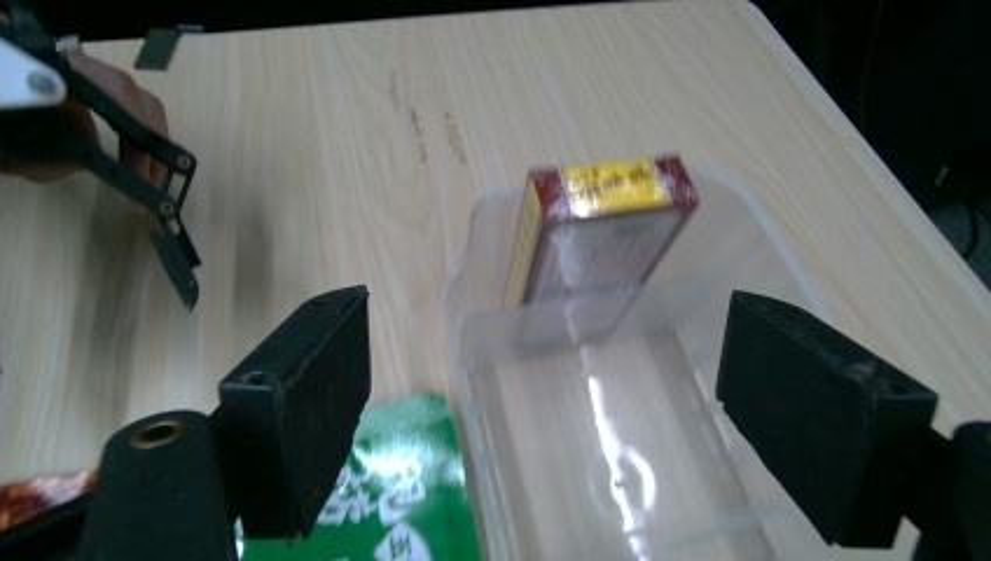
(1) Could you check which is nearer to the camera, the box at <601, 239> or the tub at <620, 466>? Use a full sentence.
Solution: Looking at the box at <601, 239> and the tub at <620, 466>, what sits nearer the lens is the box.
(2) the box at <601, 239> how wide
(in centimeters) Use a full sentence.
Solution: To grasp the box at <601, 239>, the gripper must open about 6.4 centimeters.
